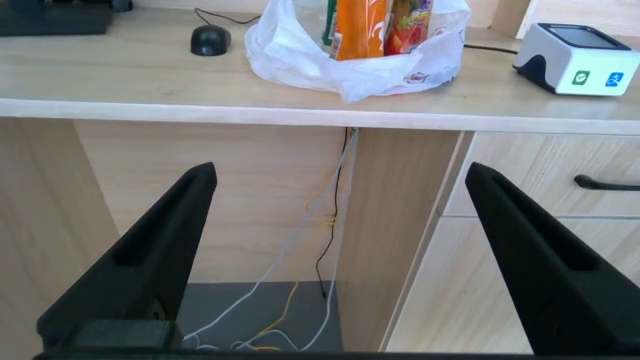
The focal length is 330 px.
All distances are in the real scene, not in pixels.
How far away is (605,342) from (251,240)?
1119 mm

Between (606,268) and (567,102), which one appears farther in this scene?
(567,102)

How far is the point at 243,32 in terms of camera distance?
57.1 cm

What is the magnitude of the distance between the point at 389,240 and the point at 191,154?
590mm

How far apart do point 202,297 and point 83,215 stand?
504 mm

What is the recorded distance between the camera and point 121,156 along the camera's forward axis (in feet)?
2.930

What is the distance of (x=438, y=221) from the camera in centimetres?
46.9

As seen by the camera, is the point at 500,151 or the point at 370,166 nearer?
the point at 500,151

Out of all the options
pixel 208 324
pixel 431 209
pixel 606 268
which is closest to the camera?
pixel 606 268

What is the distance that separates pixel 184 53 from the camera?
46.6 centimetres

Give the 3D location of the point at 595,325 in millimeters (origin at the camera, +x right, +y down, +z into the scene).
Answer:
(60, 29, 70)

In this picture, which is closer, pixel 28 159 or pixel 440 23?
pixel 440 23

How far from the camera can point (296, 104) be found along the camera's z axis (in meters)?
0.346

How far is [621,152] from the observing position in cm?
41.2

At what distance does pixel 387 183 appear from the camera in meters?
0.648

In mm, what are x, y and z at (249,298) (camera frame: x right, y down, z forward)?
(-252, 399, 1197)

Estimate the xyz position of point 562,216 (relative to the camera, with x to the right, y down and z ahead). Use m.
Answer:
(0.370, 0.040, 0.487)

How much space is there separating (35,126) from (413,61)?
0.796 m

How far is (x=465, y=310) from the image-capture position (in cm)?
62.2

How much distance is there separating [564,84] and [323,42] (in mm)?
329

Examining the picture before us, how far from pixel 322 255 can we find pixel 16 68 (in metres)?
0.967

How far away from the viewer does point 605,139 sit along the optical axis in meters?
0.396

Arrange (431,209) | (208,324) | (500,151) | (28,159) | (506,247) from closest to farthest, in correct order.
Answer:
(506,247) → (500,151) → (431,209) → (28,159) → (208,324)
